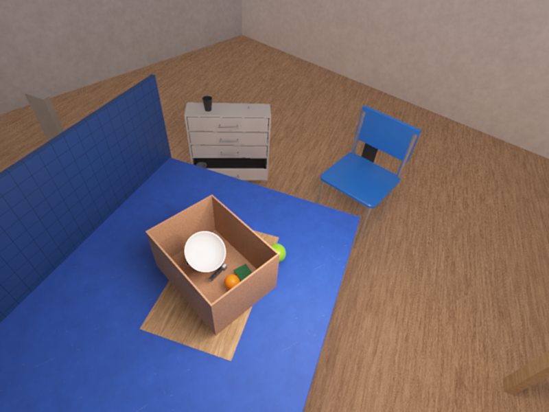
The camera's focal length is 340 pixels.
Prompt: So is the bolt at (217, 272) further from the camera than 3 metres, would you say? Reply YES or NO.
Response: NO.

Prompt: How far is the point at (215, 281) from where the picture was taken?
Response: Approx. 1.36 metres.

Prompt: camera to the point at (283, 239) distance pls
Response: Approx. 1.54 metres.

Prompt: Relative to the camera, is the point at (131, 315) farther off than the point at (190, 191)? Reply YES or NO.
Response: NO.

